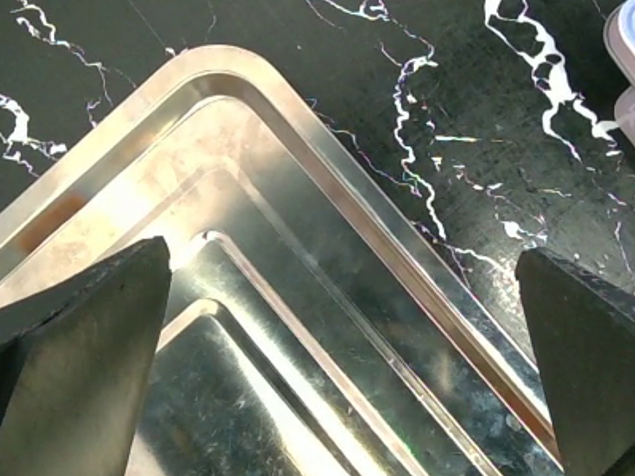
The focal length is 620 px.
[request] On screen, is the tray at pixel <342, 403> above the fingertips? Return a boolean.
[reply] False
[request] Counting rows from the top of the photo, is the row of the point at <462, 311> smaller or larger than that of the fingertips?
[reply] Larger
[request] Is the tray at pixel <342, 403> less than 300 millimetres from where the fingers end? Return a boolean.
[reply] True
